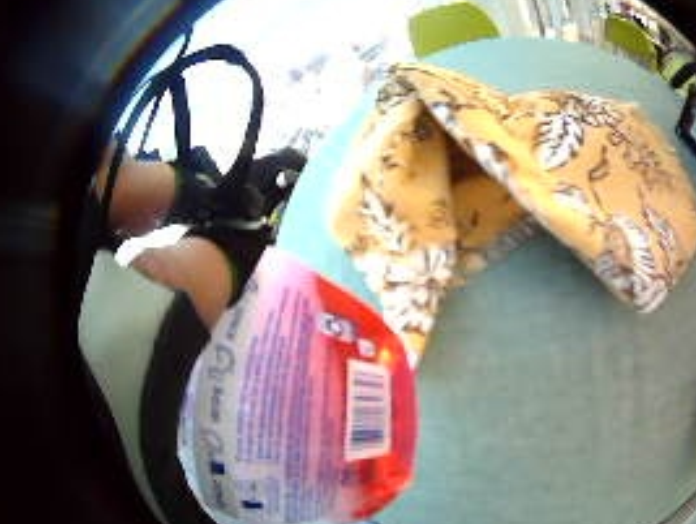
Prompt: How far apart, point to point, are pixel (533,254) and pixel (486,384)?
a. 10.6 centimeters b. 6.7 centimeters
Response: a

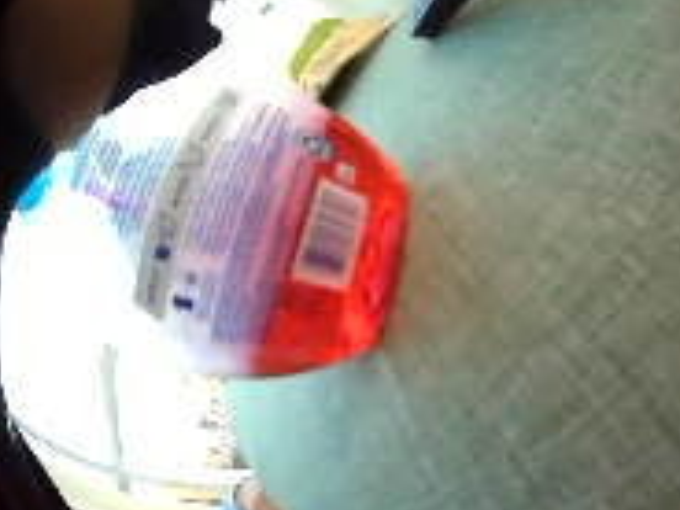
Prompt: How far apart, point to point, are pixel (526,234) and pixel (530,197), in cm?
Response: 1.0 centimeters.

